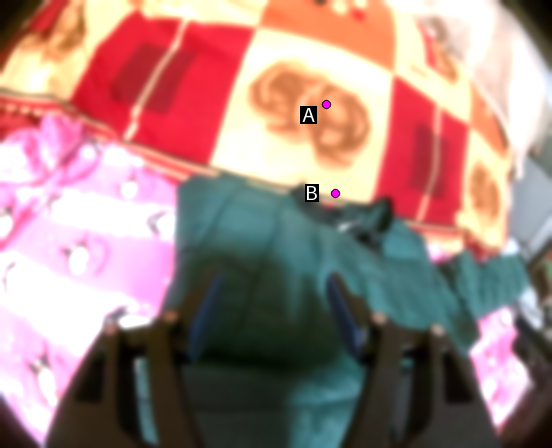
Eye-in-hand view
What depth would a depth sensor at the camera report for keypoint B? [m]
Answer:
0.328 metres
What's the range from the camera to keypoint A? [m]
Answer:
0.288 metres
